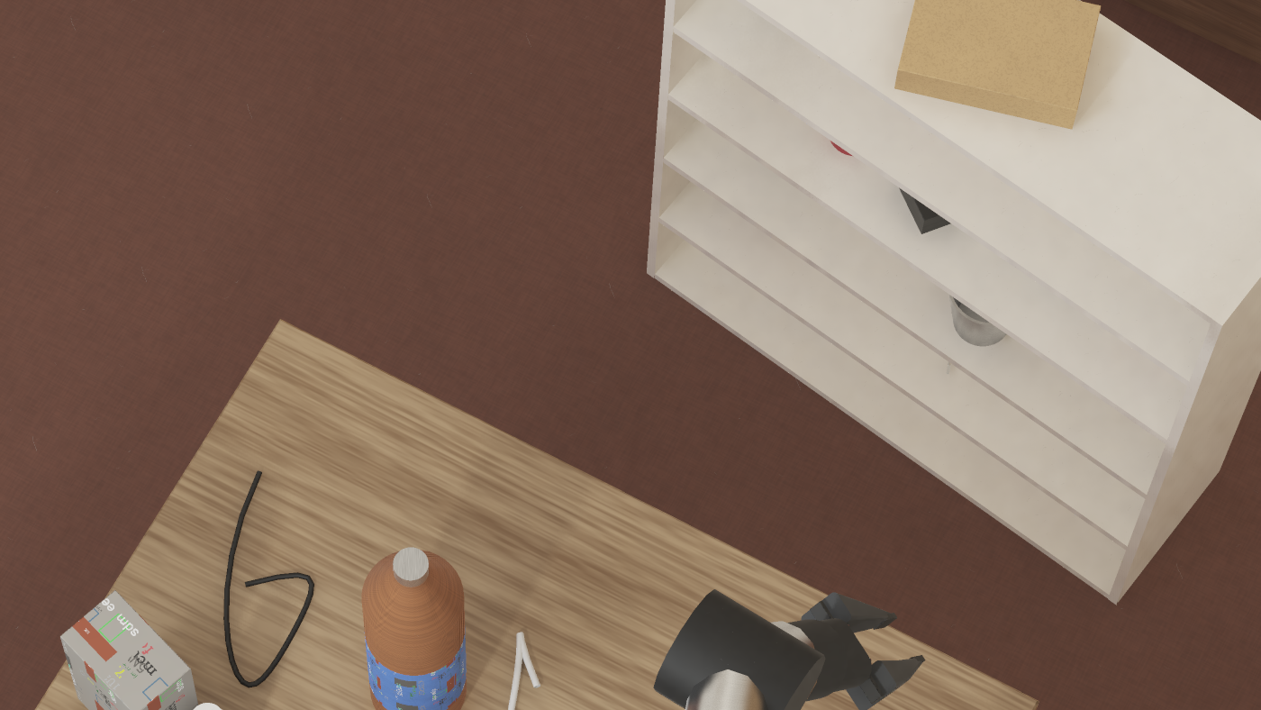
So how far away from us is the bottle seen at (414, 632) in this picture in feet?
The depth is 11.5 ft.
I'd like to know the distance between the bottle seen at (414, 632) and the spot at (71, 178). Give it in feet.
Best guess: 4.4 ft.
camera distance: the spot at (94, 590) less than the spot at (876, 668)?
Nope.
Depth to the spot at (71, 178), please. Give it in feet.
Roughly 15.4 ft.
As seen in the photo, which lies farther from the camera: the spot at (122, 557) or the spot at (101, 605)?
The spot at (122, 557).
